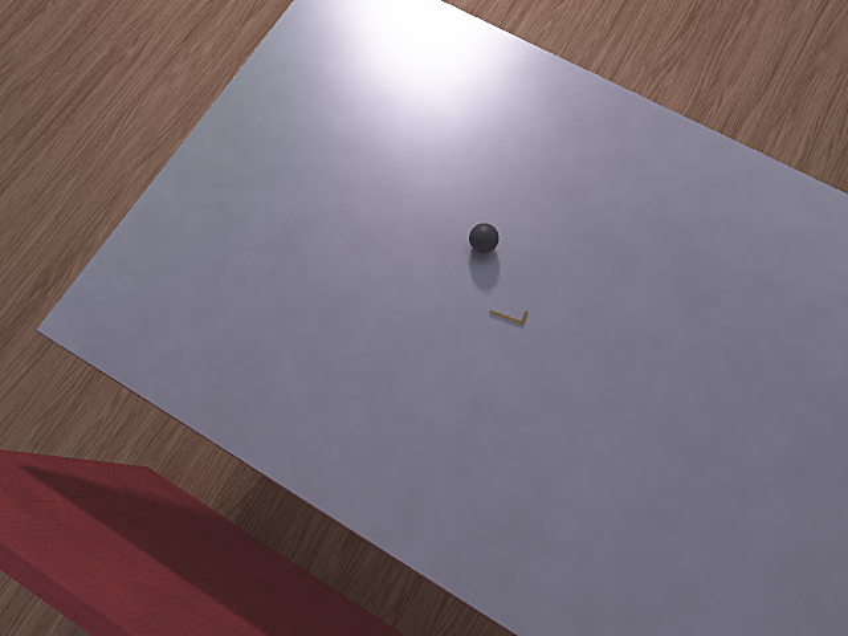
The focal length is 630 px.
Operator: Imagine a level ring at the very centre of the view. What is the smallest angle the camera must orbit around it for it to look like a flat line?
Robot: 74°
